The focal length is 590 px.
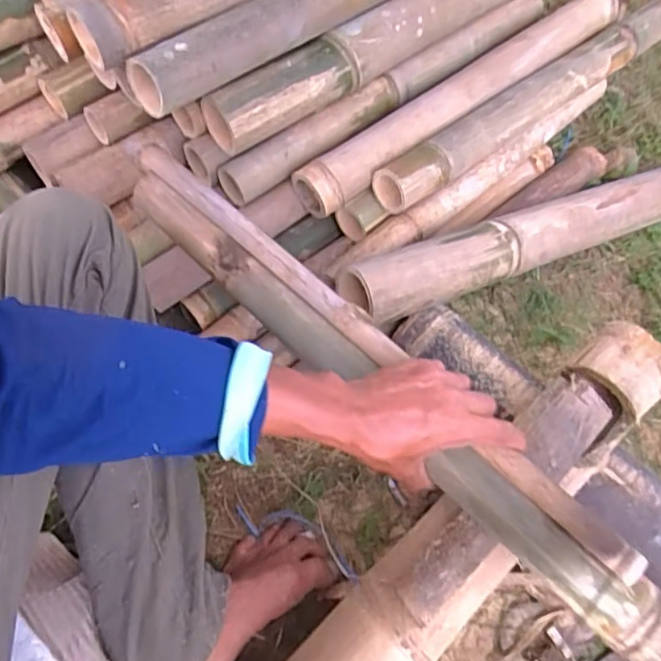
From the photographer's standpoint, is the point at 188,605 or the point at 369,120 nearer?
the point at 188,605

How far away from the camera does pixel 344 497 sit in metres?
0.688

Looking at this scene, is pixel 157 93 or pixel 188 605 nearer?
pixel 188 605

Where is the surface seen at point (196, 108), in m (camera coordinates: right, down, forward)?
(-0.166, -0.276, 0.723)

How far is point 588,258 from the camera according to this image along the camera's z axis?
88.2 centimetres

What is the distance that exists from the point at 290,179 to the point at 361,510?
42.0 cm

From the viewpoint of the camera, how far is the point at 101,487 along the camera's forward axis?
502mm

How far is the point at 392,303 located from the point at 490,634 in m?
0.361

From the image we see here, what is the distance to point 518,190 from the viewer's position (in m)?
0.886

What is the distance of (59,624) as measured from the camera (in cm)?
50.5

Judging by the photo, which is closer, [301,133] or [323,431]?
[323,431]

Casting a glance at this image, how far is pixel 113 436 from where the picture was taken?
0.388m

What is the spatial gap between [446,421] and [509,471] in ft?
0.245

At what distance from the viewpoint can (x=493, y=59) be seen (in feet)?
2.689

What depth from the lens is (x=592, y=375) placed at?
1.978ft

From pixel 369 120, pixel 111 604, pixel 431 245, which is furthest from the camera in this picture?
pixel 369 120

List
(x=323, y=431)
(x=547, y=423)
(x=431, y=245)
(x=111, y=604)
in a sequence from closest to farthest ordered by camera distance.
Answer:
1. (x=323, y=431)
2. (x=111, y=604)
3. (x=547, y=423)
4. (x=431, y=245)

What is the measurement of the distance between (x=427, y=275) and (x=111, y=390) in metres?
0.400

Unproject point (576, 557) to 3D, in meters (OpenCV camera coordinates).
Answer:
(0.191, 0.176, 0.460)

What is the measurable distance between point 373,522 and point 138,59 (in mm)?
564

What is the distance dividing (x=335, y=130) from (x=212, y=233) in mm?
261

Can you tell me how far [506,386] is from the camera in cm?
67.1

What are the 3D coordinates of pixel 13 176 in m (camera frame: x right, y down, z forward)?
(-0.436, -0.211, 0.802)
